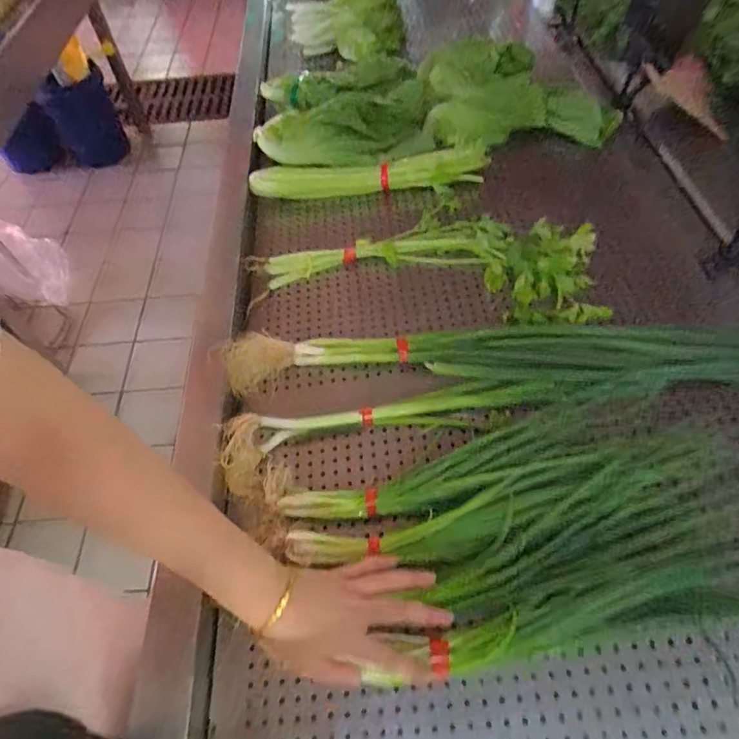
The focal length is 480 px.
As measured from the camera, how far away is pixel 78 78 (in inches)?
63.05

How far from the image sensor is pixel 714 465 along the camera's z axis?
1.581 ft

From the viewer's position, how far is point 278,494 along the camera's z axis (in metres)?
0.53

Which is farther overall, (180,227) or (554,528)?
(180,227)

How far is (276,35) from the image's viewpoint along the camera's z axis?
1.15m

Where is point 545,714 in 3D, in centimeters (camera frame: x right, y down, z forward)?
(15.3, 30.0, 42.0)

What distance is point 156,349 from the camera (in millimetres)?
1429

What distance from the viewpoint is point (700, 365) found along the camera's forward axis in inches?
21.76

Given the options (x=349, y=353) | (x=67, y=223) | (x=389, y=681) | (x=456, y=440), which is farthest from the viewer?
(x=67, y=223)

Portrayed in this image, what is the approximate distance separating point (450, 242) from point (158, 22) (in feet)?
7.23

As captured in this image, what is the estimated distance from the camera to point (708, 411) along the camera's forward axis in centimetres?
52.0

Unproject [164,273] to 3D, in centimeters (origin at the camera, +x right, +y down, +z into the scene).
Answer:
(-78.5, -36.8, 185.1)

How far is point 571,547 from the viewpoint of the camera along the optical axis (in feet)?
1.51

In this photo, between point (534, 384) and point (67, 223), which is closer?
point (534, 384)

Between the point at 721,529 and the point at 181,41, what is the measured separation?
2473mm

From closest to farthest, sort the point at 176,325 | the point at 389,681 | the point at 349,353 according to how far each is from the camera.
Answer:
the point at 389,681 → the point at 349,353 → the point at 176,325

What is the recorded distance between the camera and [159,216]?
185.7 cm

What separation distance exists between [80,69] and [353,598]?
186.7cm

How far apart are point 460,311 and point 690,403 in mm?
290

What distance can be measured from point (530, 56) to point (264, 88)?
493 millimetres

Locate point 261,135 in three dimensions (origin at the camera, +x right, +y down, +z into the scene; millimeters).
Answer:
(-189, -409, 847)

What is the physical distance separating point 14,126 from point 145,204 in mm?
458
